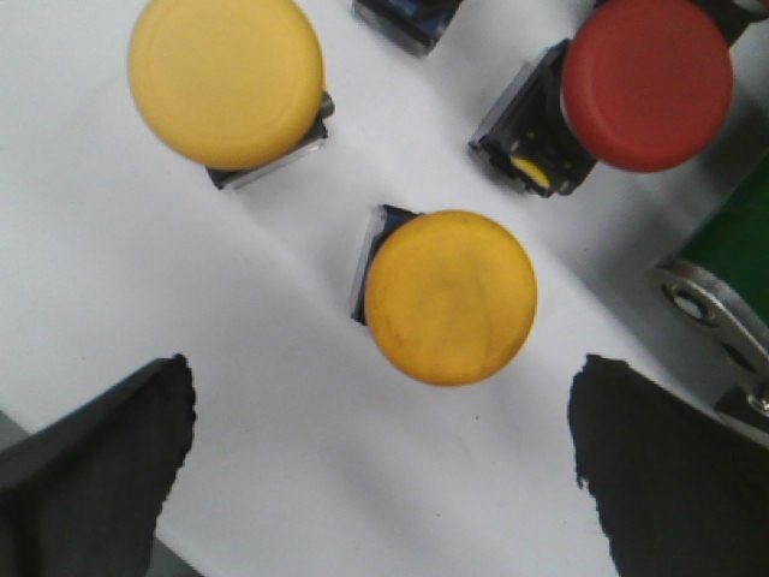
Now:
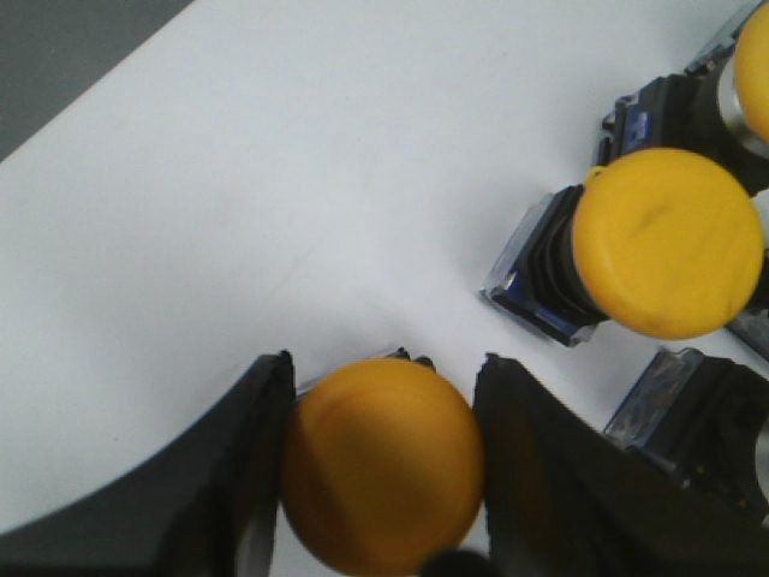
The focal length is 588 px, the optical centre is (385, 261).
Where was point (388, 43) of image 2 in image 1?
out of view
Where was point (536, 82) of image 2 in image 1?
out of view
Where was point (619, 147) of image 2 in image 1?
out of view
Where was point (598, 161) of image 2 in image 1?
out of view
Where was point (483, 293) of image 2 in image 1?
[354, 12]
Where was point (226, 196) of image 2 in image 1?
out of view
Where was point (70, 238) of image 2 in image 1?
out of view
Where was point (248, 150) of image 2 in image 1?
out of view
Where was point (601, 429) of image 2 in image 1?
[467, 144]
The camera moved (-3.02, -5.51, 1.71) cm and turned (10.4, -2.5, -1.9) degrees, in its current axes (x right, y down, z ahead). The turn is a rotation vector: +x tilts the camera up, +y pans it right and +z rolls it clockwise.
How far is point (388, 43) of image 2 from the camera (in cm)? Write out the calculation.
In image 1: out of view, so can't triangulate
Depth ≈ 19.4 cm
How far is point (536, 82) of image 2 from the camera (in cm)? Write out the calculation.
In image 1: out of view, so can't triangulate
Depth ≈ 19.7 cm
